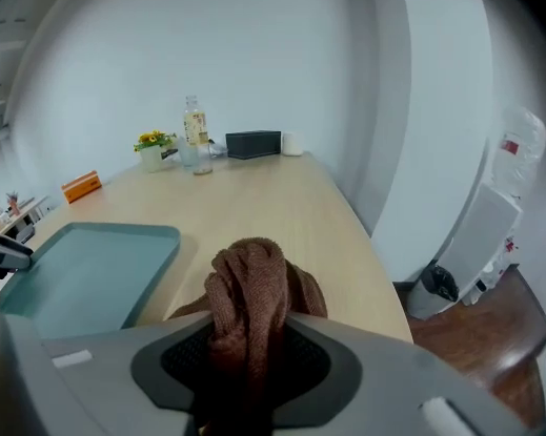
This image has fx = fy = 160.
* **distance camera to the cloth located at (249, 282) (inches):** 3.3
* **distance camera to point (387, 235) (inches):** 27.8
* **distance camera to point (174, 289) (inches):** 4.7
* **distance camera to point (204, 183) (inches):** 14.4
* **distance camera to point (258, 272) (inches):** 3.4
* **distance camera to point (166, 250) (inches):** 6.3
